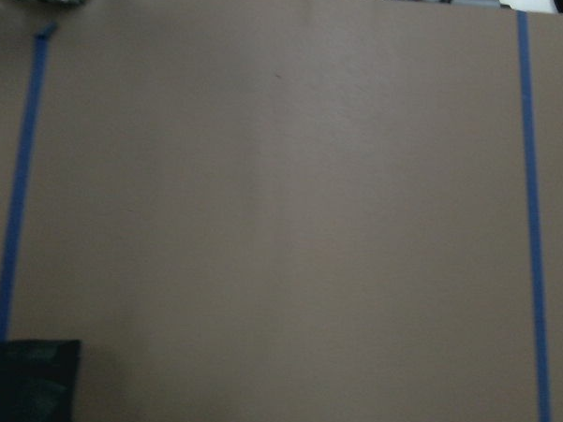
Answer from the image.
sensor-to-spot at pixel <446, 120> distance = 36.0 cm
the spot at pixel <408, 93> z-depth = 36.2 cm
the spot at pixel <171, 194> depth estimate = 32.7 cm
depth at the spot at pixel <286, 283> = 32.4 cm
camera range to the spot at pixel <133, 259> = 31.6 cm
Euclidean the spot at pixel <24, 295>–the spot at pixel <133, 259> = 7.7 cm
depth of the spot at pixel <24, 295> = 30.5 cm
